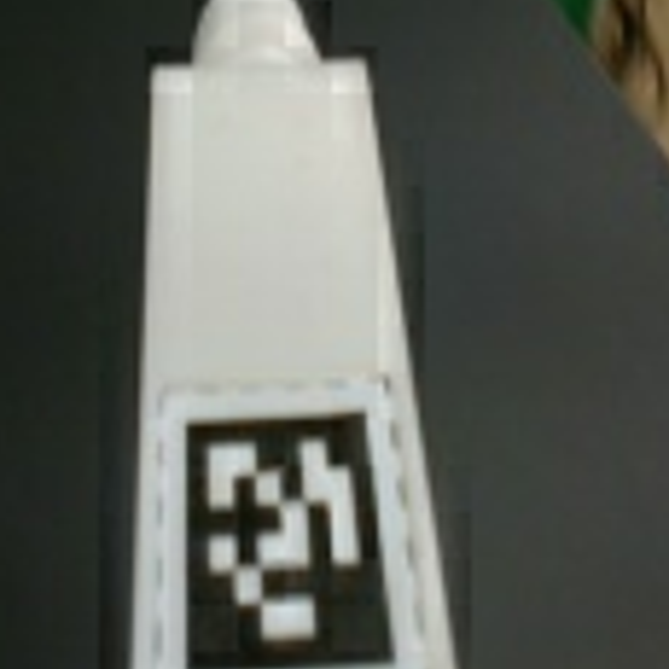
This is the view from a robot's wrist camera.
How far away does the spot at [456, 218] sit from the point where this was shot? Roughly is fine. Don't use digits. Twenty-seven centimetres
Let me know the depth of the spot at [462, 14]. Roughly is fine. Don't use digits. Thirty-one centimetres
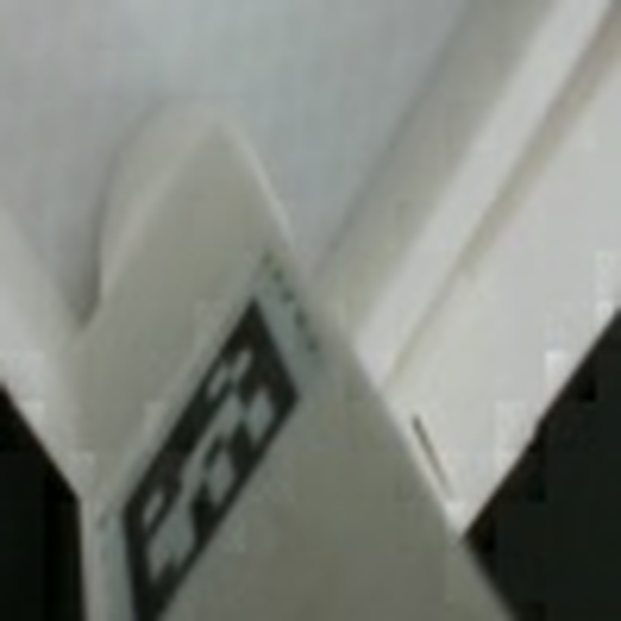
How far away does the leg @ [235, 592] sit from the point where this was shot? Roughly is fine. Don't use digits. Nine centimetres
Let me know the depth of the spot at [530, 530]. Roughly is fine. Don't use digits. Twenty-two centimetres
